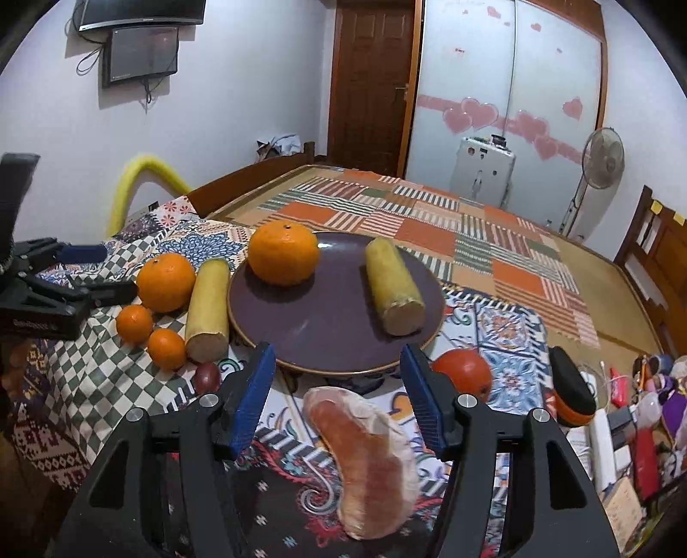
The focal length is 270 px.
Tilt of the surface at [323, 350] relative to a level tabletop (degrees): 20
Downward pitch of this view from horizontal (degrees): 36
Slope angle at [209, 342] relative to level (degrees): 87
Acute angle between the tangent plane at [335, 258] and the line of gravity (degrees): 80
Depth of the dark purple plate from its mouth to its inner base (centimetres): 1.7
